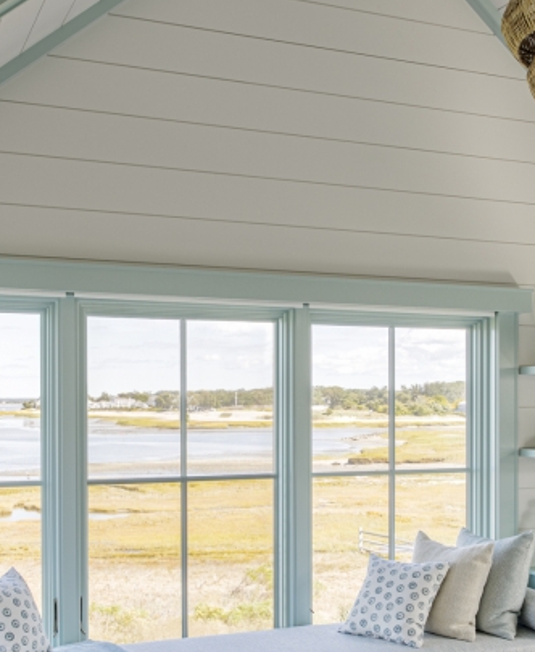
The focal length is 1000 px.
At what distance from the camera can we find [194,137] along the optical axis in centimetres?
377

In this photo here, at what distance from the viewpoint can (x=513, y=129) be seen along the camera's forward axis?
4249mm

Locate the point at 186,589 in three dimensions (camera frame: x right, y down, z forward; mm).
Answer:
(-312, 1006, 3785)

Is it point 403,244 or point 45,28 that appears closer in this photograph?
point 45,28

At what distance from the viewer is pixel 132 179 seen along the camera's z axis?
3682 millimetres

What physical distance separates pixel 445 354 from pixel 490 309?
0.94 ft

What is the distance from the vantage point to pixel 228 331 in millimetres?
3932

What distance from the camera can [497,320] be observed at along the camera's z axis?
419cm

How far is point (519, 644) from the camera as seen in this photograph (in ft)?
11.8

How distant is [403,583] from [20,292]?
1712 millimetres

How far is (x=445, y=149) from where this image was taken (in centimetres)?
412

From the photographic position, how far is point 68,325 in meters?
3.62

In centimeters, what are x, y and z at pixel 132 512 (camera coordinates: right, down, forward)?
(-50, 70, 374)

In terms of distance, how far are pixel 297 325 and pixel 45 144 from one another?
3.70 ft

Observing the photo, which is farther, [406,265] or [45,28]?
[406,265]

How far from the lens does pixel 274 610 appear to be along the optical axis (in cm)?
392

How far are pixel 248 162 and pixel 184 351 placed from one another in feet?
2.46

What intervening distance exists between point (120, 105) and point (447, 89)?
4.40 feet

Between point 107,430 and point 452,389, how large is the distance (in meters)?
1.49

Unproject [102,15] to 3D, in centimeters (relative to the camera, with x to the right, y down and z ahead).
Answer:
(-57, -107, 364)
